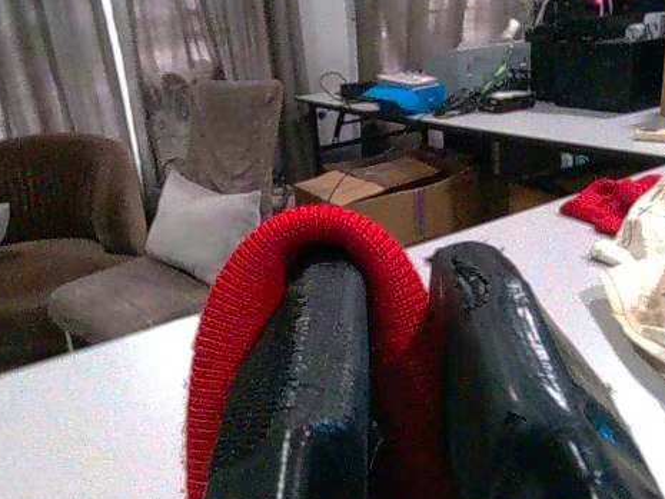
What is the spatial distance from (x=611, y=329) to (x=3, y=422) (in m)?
0.546

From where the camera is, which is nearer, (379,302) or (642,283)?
(379,302)

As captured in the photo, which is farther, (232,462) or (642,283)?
(642,283)

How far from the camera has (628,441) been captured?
0.064 metres

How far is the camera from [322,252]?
88 millimetres

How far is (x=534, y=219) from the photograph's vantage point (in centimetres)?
82.7

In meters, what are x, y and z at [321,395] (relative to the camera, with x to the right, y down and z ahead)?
(-0.001, 0.015, 0.061)

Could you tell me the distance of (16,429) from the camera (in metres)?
0.487

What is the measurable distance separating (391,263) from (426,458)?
0.090ft

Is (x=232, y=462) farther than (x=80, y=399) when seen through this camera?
No

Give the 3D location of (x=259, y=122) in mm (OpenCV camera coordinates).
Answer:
(-167, -288, 1310)

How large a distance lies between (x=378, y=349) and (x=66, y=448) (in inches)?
17.86

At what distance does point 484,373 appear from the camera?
66mm

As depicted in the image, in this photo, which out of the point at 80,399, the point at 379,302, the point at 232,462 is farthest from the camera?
the point at 80,399

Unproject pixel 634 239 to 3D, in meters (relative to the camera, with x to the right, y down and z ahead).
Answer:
(0.356, -0.011, 0.673)

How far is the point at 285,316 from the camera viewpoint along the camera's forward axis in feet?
0.250

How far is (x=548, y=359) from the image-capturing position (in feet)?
0.213

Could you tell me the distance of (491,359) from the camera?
0.066 meters

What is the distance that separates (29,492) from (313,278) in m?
0.432

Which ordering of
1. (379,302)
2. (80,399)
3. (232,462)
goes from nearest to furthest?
(232,462)
(379,302)
(80,399)

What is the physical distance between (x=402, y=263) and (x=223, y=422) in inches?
1.37

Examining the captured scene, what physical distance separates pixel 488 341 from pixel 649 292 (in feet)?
1.754

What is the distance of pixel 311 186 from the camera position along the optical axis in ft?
5.147
